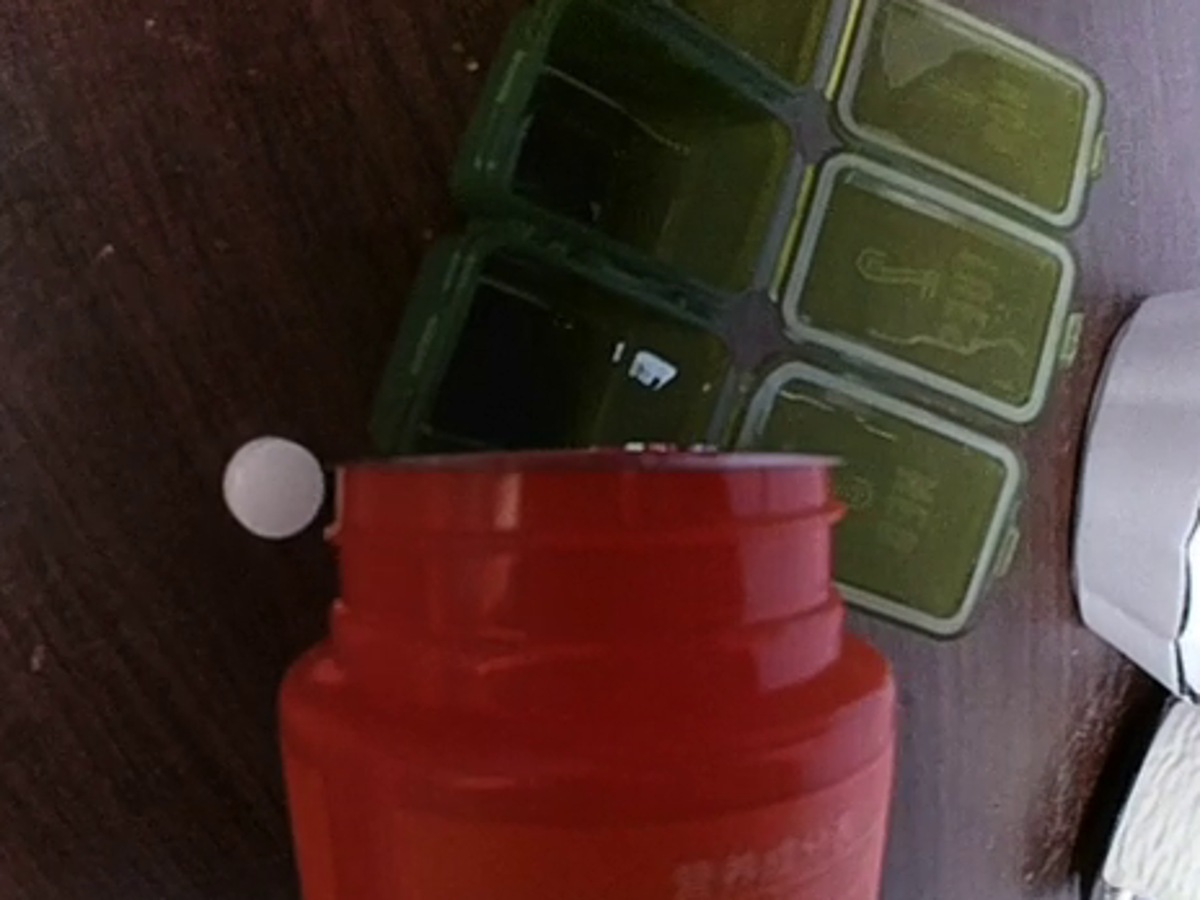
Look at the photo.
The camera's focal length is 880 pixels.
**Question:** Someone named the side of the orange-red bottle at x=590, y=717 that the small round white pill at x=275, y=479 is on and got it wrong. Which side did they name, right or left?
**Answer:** right

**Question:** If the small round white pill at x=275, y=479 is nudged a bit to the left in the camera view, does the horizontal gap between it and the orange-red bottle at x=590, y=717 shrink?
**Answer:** no

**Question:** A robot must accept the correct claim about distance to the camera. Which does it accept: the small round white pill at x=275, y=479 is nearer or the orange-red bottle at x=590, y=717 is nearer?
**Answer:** the orange-red bottle is nearer

